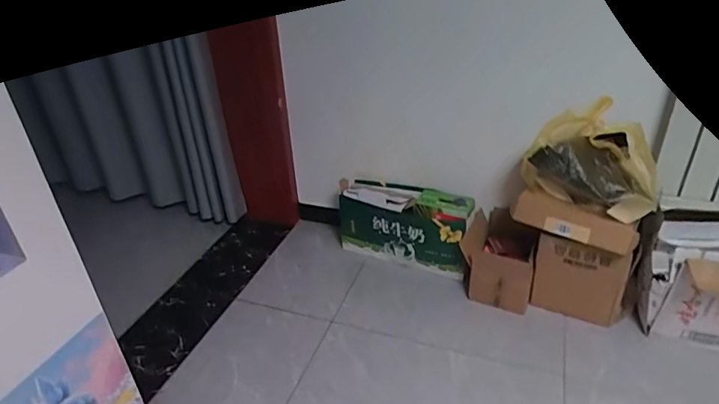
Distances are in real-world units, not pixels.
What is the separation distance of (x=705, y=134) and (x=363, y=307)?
1187mm

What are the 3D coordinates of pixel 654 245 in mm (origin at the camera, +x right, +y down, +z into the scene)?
(883, 129, 1471)

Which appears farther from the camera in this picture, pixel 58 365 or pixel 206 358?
pixel 206 358

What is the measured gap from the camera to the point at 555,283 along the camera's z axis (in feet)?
5.361

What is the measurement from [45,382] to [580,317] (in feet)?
5.062

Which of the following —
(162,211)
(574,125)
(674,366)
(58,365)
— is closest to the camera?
(58,365)

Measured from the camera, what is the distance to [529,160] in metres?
1.541

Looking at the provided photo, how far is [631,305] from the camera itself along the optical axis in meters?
1.625

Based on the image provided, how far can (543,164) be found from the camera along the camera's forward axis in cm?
151.3

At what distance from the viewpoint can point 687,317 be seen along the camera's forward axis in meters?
1.501

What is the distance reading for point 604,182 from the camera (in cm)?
143.8

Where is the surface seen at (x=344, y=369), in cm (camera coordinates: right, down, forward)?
(-4.8, 52.1, 152.0)

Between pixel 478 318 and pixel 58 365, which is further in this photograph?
pixel 478 318

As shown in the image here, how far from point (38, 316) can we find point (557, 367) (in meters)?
1.447

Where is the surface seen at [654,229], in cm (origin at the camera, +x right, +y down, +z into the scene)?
(87.0, 8.1, 144.6)

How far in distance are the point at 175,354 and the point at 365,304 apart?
64.2 cm

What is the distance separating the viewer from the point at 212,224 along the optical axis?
6.849 feet

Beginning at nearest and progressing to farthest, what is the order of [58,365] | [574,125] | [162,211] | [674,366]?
[58,365]
[574,125]
[674,366]
[162,211]

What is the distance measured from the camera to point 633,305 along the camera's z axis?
5.320 ft

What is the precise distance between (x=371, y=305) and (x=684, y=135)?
1.120 m

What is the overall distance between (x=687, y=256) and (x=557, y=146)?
48.3 cm

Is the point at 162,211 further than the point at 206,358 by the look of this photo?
Yes

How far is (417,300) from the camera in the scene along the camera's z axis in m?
1.754
